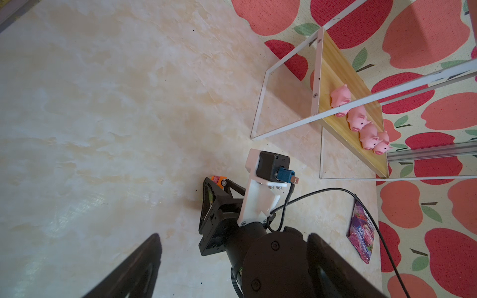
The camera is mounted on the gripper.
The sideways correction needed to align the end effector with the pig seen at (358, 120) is 22.7 cm right.
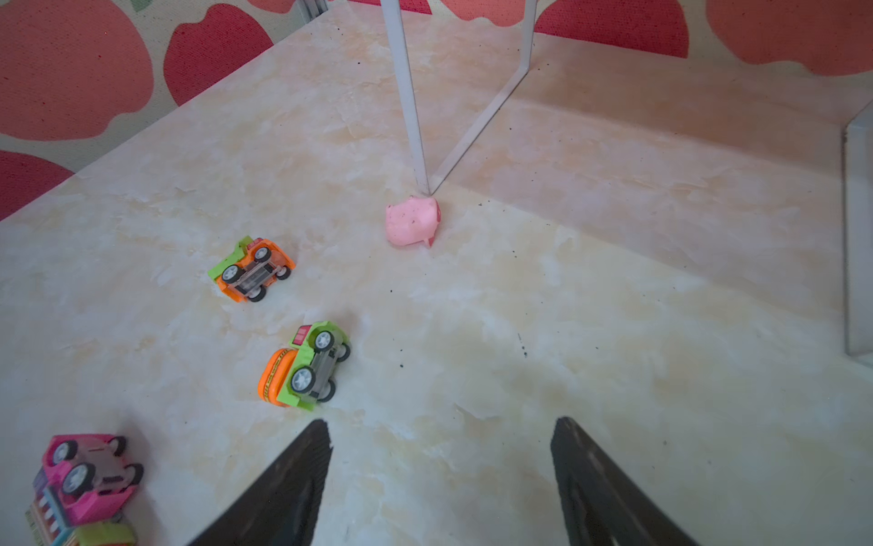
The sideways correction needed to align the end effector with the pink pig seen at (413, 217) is 1.6 cm left.
